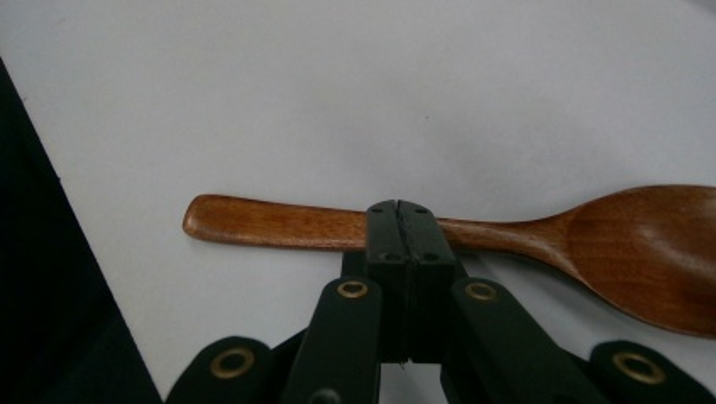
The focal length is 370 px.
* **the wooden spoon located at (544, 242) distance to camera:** 8.8cm.
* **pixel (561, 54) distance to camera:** 13.6cm.
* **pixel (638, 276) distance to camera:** 8.2cm.
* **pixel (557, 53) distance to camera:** 13.6cm.
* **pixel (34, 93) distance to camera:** 16.4cm.
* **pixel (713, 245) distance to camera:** 8.0cm.
